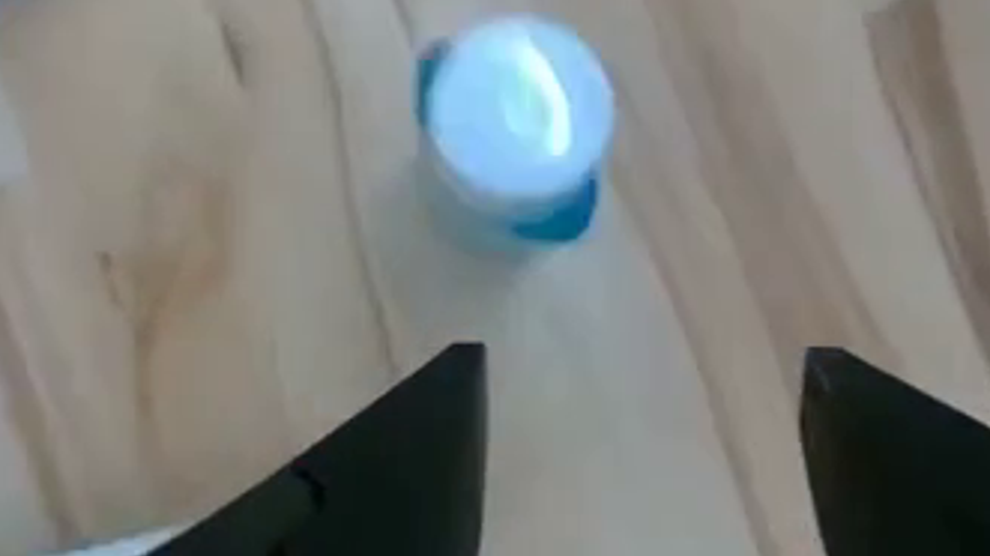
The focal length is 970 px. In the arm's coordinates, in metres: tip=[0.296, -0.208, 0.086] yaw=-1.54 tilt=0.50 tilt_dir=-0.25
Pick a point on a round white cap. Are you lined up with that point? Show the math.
Round white cap: at (512, 124)
Where the gripper would land: (540, 365)
Error right in the picture ≈ -0.016 m
Error up in the picture ≈ 0.031 m
Picture right, in the arm's axes = (cos(yaw), sin(yaw)) = (cos(-1.54), sin(-1.54)) = (0.031, -1.000)
Picture up, in the arm's axes = (-sin(yaw), cos(yaw)) = (1.000, 0.031)
Move = error right * picture right + error up * picture up = -0.016 * (0.031, -1.000) + 0.031 * (1.000, 0.031) = (0.031, 0.017) m
Target = tip + move = (0.296, -0.208) + (0.031, 0.017) = (0.327, -0.191) m
Distance to move = sqrt(0.031^2 + 0.017^2) = 0.035 m
Lined up (within 0.02 m)? 0.035 >= 0.02, so no
